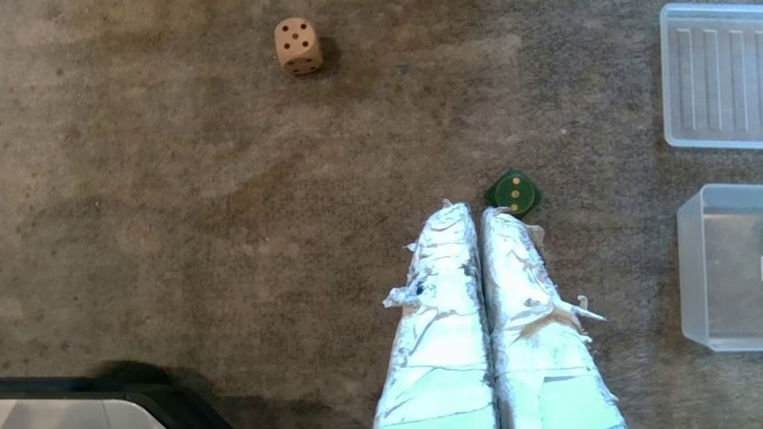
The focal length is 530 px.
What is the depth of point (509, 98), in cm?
67.1
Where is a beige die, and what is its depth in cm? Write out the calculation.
Pixel: (299, 45)
Opposite edges: (275, 50), (320, 42)
Size in pixels = √((320 - 275)² + (50 - 42)²) = 46 px
True size ≈ 5.4 cm
Distance from the camera = focal length × true size / size in pixels = 530 × 5.4 / 46 = 62.2 cm
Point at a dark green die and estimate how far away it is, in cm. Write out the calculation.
Pixel: (514, 193)
Opposite edges: (497, 180), (528, 211)
Size in pixels = √((528 - 497)² + (211 - 180)²) = 44 px
True size ≈ 5.1 cm
Distance from the camera = focal length × true size / size in pixels = 530 × 5.1 / 44 = 61.4 cm
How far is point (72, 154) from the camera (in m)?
0.669
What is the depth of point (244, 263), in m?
0.653
